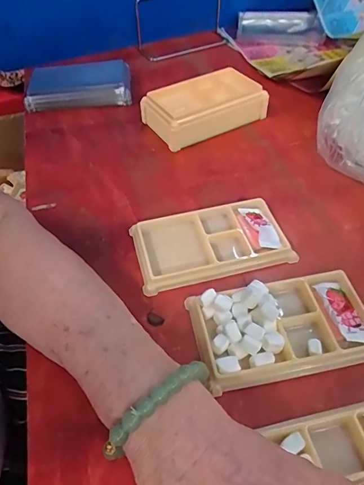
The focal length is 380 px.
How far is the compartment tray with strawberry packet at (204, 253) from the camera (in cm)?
34.7
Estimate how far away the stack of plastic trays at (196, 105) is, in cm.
47.4
